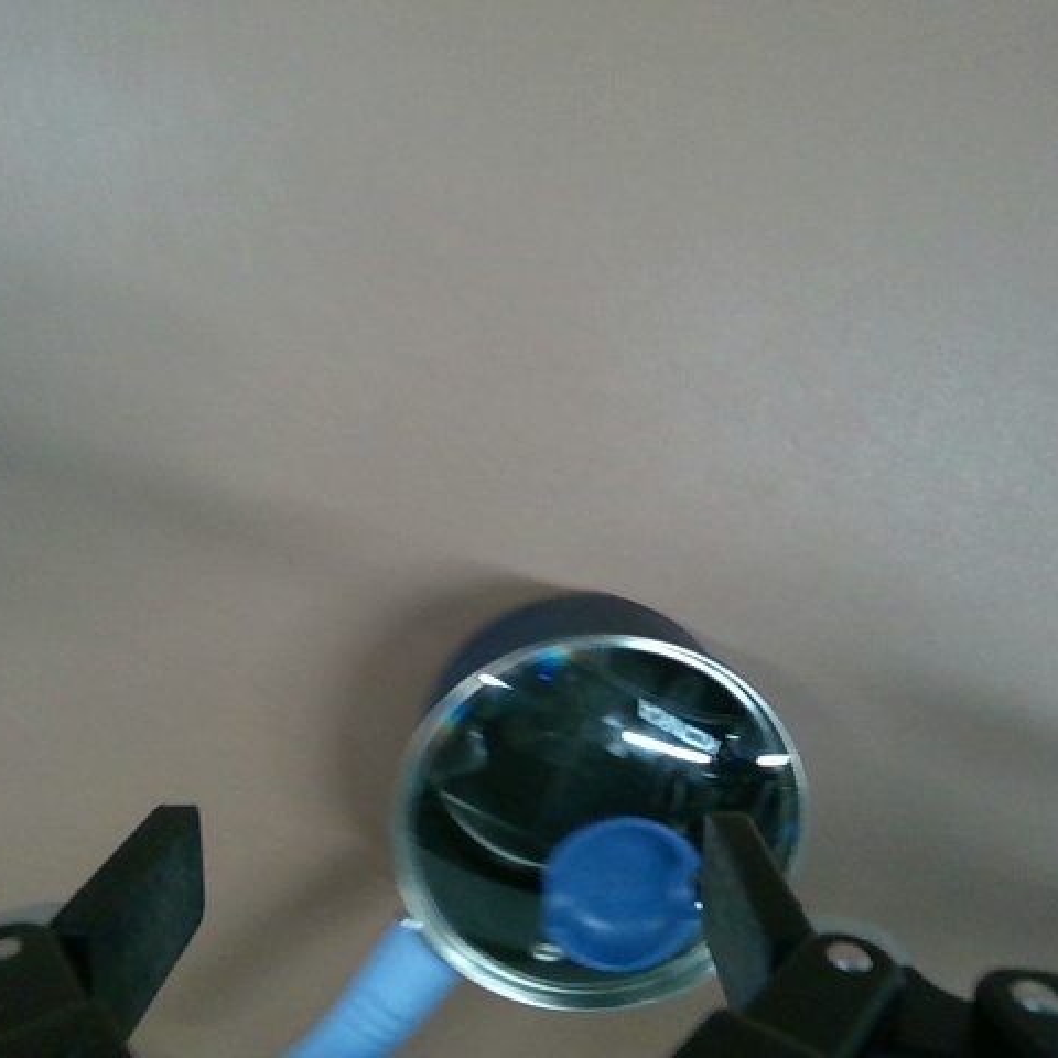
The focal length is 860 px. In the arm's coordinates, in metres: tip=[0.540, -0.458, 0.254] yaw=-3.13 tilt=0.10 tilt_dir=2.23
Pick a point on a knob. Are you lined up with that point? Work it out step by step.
Knob: pixel (622, 895)
Going straight down, the gripper lands at: (453, 578)
Gap right in the picture ≈ 0.058 m
Gap up in the picture ≈ -0.091 m
Picture right, in the arm's axes = (cos(yaw), sin(yaw)) = (cos(-3.13), sin(-3.13)) = (-1.000, -0.012)
Picture up, in the arm's axes = (-sin(yaw), cos(yaw)) = (0.012, -1.000)
Move = gap right · picture right + gap up · picture up = 0.058 · (-1.000, -0.012) + (-0.091) · (0.012, -1.000) = (-0.059, 0.090) m
New position = tip + move = (0.540, -0.458) + (-0.059, 0.090) = (0.481, -0.368) m
Length of the move = √((-0.059)² + 0.090²) = 0.108 m
Lined up (within 0.02 m)? 0.108 ≥ 0.02, so no
